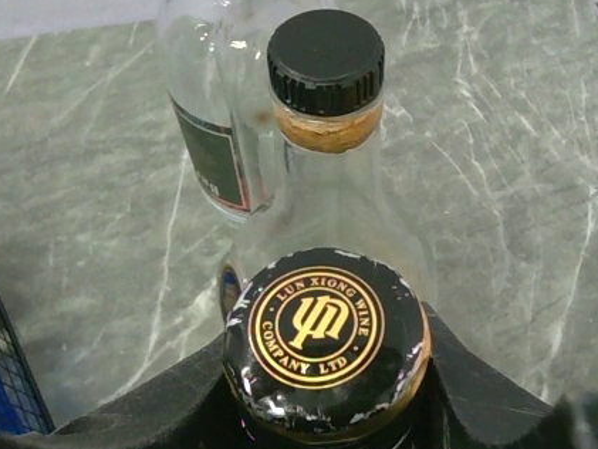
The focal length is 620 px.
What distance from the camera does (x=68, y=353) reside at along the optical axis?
0.38 m

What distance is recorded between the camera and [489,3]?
1.750ft

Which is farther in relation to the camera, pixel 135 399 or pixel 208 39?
pixel 208 39

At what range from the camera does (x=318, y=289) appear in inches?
4.09

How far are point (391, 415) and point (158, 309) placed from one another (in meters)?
0.32

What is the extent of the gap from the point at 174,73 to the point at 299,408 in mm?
270

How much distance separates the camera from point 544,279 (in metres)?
0.39

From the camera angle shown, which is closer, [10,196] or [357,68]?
[357,68]

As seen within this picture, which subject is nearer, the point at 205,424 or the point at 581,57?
the point at 205,424

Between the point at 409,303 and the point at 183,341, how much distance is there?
0.30 meters

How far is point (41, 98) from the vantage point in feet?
1.63

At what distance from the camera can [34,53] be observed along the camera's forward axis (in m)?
0.52

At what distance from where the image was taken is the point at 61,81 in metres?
0.50

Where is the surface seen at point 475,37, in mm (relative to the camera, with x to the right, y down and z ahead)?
(150, -158, 511)

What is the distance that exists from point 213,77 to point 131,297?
159 mm

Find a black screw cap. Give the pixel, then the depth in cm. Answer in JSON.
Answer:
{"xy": [325, 56], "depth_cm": 14.7}

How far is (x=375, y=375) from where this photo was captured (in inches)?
3.68

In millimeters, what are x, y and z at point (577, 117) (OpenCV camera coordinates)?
(217, -84, 459)
